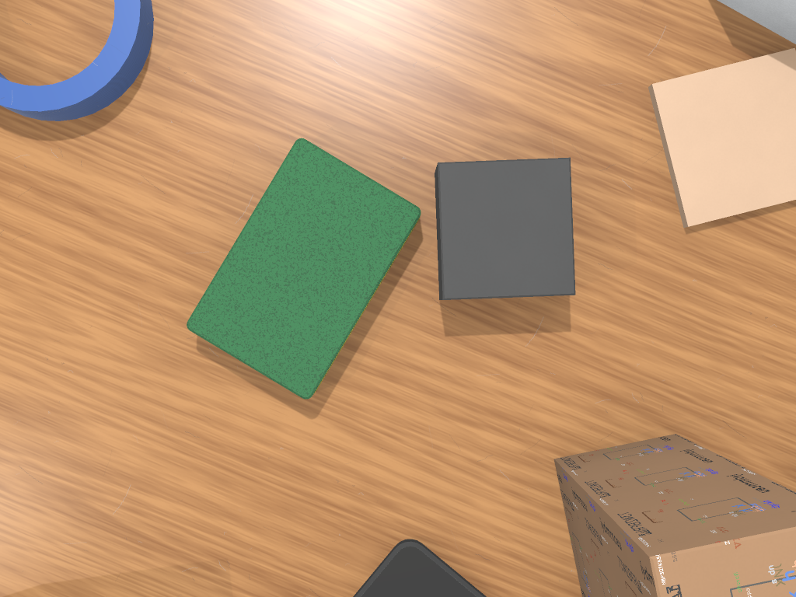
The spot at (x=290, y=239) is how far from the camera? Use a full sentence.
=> The camera's distance to the spot at (x=290, y=239) comes out to 434 mm.
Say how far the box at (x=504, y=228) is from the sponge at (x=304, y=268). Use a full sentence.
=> A string stretched from the box at (x=504, y=228) to the sponge at (x=304, y=268) would measure 98 mm.
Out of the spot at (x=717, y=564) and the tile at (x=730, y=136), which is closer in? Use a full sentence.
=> Depth-wise, of the spot at (x=717, y=564) and the tile at (x=730, y=136), the nearer is the spot at (x=717, y=564).
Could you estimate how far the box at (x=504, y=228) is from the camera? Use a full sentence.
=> Relative to the camera, the box at (x=504, y=228) sits at a depth of 422 mm.
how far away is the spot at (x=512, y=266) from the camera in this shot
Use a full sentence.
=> The range from the camera to the spot at (x=512, y=266) is 422 mm.
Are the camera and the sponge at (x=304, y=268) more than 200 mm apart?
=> Yes
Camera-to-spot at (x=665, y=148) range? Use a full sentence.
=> The spot at (x=665, y=148) has a depth from the camera of 457 mm.
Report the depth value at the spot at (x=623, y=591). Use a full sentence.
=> Relative to the camera, the spot at (x=623, y=591) sits at a depth of 340 mm.
